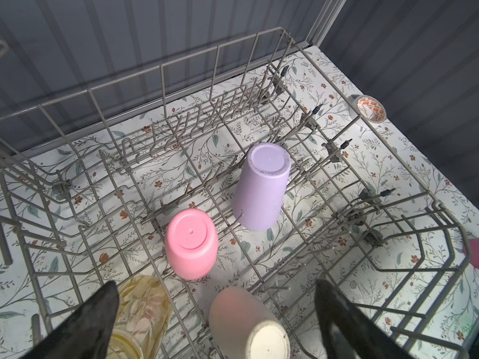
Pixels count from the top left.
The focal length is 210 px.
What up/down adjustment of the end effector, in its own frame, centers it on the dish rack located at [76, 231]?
Down 0.162 m

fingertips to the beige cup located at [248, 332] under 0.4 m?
Yes

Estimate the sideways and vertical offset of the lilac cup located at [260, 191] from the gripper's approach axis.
Right 0.064 m and down 0.063 m

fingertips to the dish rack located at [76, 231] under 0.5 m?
Yes

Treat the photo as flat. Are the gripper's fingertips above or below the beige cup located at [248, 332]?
Above

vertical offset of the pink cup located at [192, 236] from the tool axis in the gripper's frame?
Down 0.089 m

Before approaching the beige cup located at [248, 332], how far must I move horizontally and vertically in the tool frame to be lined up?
Right 0.035 m and down 0.153 m

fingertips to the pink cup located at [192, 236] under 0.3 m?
Yes

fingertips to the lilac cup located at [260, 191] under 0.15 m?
No

